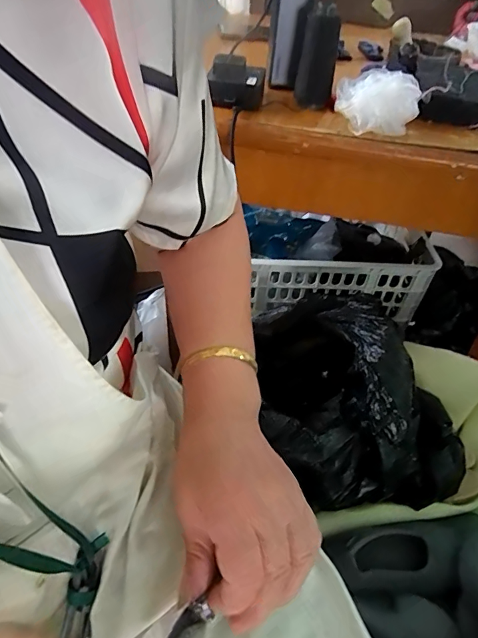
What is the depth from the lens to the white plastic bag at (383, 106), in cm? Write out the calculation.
Edge pixels: (335, 96), (421, 96)
True size across the view ≈ 10.5 cm
Size in the image = 421 - 335 = 86 px
Focal length ≈ 440 px
Depth = focal length * true size / size in the image = 440 * 10.5 / 86 = 53.7 cm
